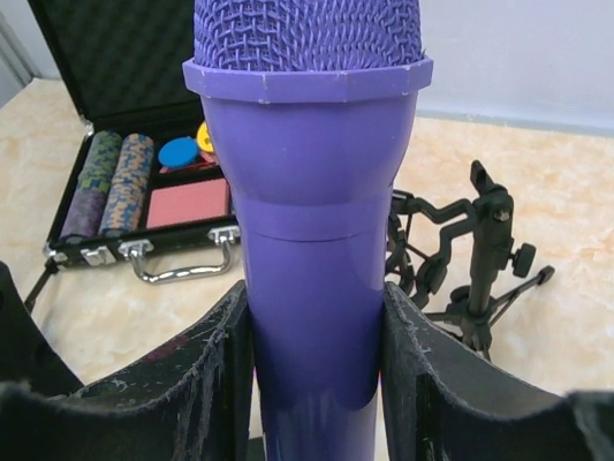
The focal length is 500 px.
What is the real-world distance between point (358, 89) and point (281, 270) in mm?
42

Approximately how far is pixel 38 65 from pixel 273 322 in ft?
3.055

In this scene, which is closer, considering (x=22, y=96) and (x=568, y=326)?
(x=568, y=326)

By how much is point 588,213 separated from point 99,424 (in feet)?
1.789

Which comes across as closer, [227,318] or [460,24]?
[227,318]

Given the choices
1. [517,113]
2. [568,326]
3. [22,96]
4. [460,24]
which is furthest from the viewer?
[22,96]

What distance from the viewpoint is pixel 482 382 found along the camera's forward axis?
77 millimetres

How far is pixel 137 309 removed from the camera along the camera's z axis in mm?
514

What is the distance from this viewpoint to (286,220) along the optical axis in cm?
10.0

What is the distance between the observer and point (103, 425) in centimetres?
4.5

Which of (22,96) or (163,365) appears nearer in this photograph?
(163,365)

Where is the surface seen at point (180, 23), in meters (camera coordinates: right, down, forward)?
(-0.154, -0.252, 0.609)

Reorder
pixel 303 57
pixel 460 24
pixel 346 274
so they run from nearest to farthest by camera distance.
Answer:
pixel 303 57 → pixel 346 274 → pixel 460 24

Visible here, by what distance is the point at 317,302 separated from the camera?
0.356 feet

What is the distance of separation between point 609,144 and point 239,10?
592 mm

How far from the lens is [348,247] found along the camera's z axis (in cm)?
10.5

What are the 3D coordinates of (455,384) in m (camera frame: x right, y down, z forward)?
(0.023, 0.024, 0.075)

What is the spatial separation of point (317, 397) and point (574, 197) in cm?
48.7

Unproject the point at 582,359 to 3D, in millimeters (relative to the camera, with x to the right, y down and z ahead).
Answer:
(229, 107, 402)

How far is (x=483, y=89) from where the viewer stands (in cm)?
61.5

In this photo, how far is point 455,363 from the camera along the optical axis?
0.281 feet

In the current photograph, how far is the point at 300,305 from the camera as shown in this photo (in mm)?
109
